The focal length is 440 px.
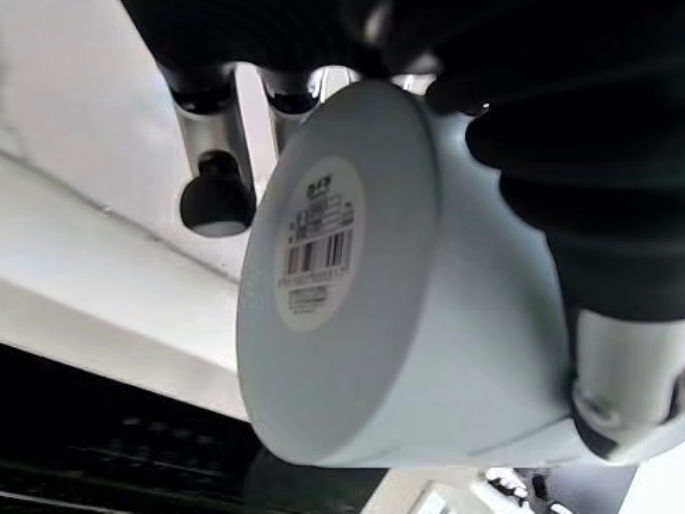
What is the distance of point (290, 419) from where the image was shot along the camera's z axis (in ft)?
0.296

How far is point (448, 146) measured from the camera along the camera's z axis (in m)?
0.073

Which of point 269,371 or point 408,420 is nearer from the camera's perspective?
point 408,420

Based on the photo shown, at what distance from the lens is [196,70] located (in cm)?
9.8

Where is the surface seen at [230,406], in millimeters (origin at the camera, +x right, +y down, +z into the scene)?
(-96, 129, 366)

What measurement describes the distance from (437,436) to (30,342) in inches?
12.20

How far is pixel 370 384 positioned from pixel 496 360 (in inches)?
0.87

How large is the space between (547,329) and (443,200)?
0.100 ft

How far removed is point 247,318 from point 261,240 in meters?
0.021

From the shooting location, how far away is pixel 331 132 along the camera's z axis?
0.102 metres

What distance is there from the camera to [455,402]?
73mm

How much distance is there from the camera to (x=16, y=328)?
0.945 feet

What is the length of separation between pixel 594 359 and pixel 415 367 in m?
0.031

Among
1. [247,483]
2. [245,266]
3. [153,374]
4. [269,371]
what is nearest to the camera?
[269,371]

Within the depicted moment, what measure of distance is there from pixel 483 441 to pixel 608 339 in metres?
0.031

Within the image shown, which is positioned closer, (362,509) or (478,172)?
(478,172)

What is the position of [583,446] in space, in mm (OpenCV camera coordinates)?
(53, 41, 89)

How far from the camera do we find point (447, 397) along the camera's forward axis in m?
0.072

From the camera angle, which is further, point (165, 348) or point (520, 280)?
point (165, 348)

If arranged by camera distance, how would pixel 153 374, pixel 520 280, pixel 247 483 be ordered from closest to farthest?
pixel 520 280 → pixel 153 374 → pixel 247 483

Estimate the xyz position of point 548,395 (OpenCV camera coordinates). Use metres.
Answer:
(0.039, 0.026, 0.078)

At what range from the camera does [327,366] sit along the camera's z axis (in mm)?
83

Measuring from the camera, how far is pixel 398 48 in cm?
6.7
